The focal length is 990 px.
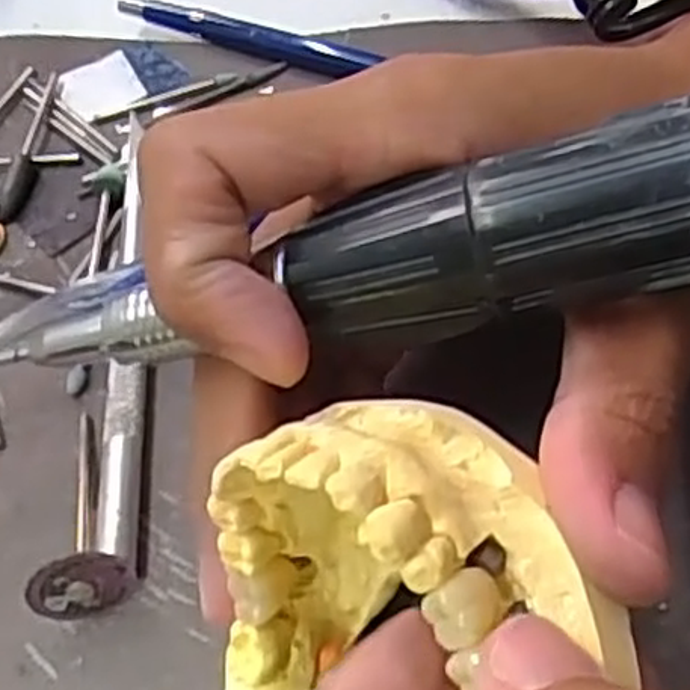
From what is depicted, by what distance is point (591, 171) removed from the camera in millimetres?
140

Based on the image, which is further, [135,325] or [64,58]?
[64,58]

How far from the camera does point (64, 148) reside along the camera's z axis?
0.29 metres

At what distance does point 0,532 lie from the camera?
22.2 centimetres

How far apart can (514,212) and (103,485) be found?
0.11 m

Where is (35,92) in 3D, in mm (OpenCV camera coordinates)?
(-92, -76, 299)

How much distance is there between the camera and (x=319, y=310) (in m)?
0.16

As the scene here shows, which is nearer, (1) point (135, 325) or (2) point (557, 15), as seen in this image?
(1) point (135, 325)

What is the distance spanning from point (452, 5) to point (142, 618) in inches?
8.18

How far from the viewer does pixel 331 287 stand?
15.7 cm

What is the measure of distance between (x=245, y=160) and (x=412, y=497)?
58 mm

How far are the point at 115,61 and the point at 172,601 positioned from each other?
172mm

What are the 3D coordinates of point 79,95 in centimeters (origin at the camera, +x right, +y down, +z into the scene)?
(-8.0, -7.6, 30.1)

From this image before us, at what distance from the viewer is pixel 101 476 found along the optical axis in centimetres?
21.7

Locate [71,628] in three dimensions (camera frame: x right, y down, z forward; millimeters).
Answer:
(-50, 52, 205)

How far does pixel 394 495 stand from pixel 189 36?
8.43 inches

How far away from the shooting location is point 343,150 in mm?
158

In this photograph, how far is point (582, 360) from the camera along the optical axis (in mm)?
152

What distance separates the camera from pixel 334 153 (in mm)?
158

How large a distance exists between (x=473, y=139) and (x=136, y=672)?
0.382 ft
